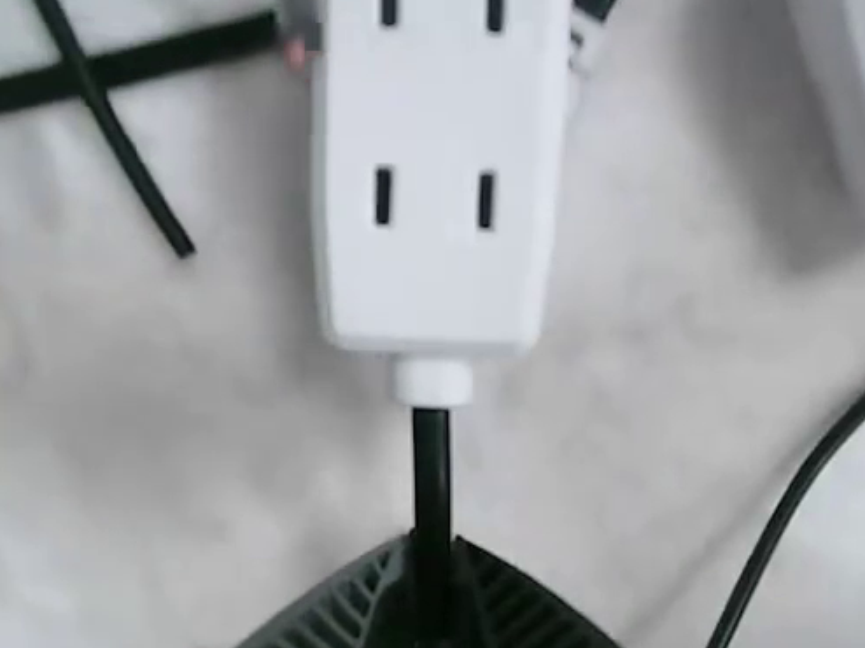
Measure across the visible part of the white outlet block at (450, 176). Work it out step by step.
Real size ≈ 3.1 cm
Edges: (312, 176), (559, 176)
Size in the image = 559 - 312 = 247 px
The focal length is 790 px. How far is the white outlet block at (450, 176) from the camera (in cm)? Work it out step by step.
Distance = focal length × real size / size in the image = 790 × 3.1 / 247 = 9.9 cm
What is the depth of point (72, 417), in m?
0.145
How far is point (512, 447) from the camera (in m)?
0.147
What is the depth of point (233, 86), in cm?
11.9
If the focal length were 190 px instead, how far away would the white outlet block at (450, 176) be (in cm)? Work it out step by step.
Distance = focal length × real size / size in the image = 190 × 3.1 / 247 = 2.4 cm
